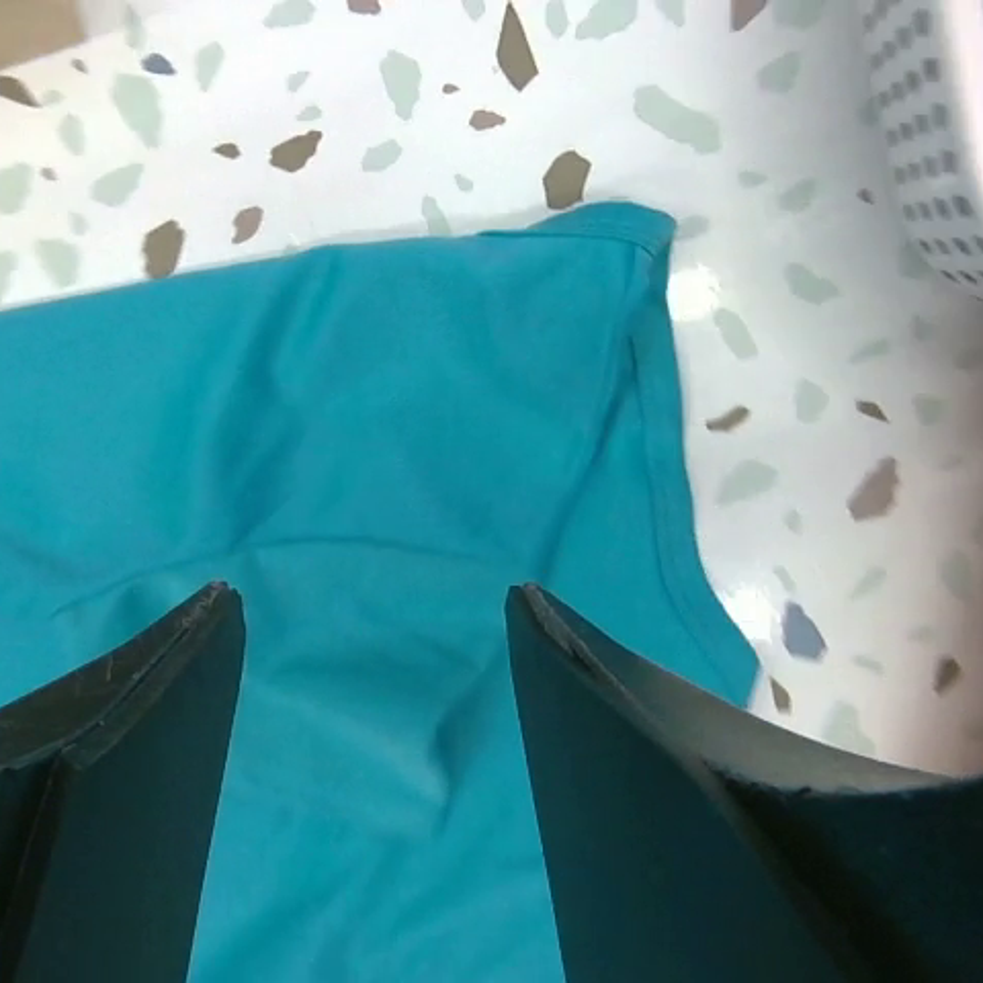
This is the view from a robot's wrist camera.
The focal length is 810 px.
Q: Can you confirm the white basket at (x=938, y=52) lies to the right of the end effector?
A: yes
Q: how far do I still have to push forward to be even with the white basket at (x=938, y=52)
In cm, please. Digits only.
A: 10.6
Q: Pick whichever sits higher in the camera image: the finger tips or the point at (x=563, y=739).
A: the finger tips
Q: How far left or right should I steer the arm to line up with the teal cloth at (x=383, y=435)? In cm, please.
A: right by 0.3
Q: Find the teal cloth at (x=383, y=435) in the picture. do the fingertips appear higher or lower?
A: lower
